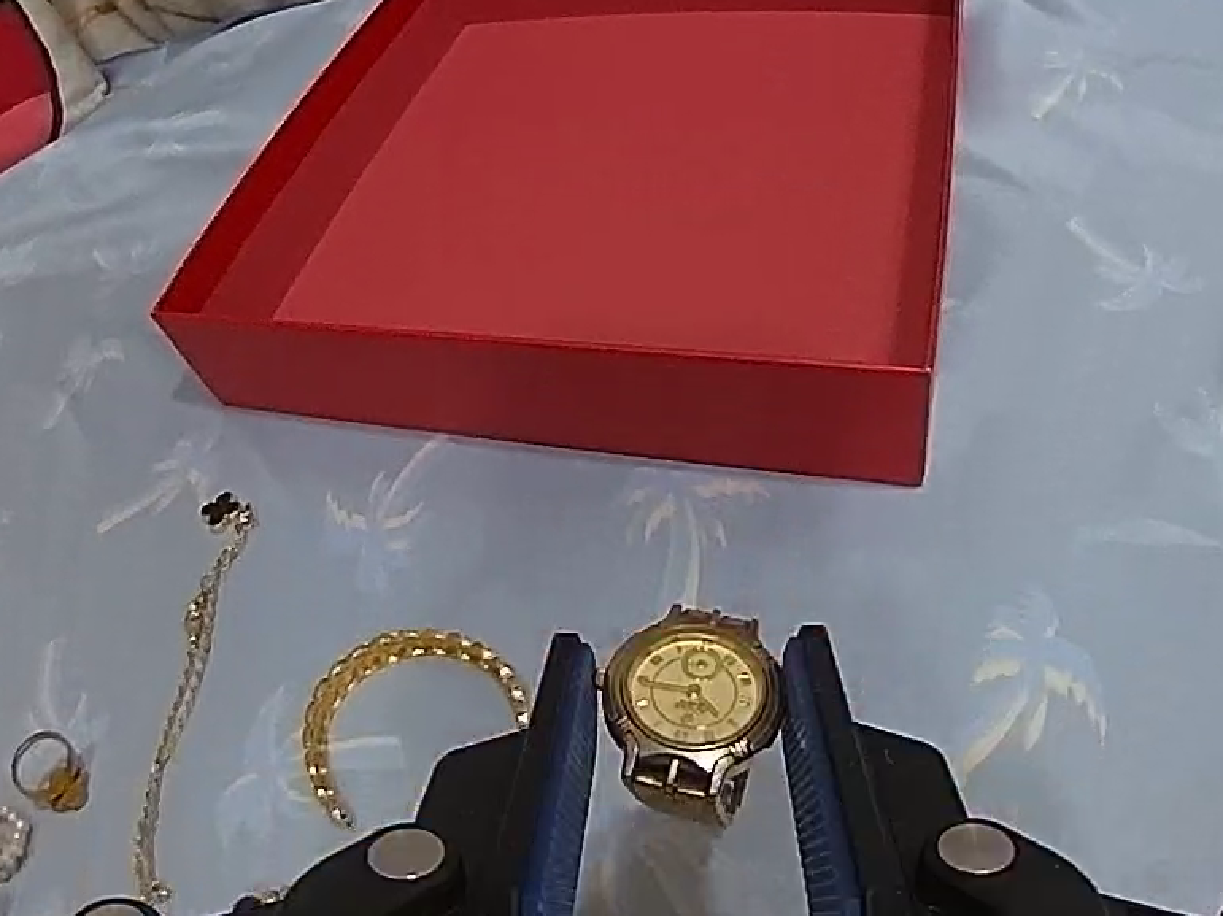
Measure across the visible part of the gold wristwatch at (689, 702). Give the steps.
Actual size ≈ 2.6 cm
Endpoints: (658, 809), (717, 613)
Size in pixels = √((717 - 658)² + (809 - 613)²) = 205 px
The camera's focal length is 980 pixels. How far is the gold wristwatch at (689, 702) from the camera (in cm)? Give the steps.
Depth = focal length · actual size / size in pixels = 980 · 2.6 / 205 = 12.4 cm
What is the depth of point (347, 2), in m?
0.497
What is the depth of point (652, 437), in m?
0.266
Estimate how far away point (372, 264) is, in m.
0.346
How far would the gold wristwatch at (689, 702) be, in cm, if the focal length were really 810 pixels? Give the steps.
Depth = focal length · actual size / size in pixels = 810 · 2.6 / 205 = 10.3 cm
